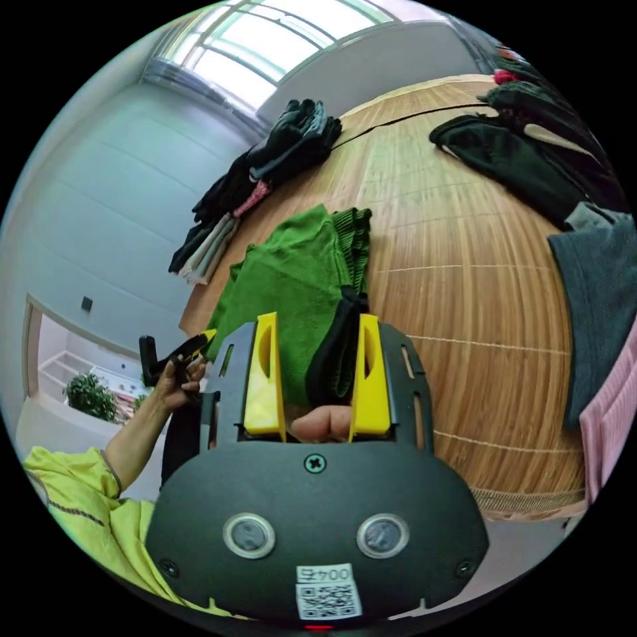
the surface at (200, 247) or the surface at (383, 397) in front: surface at (383, 397)
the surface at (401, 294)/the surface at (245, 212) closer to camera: surface at (401, 294)
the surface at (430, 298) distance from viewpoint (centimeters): 15.9
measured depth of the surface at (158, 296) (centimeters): 126.3
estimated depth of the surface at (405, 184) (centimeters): 23.0
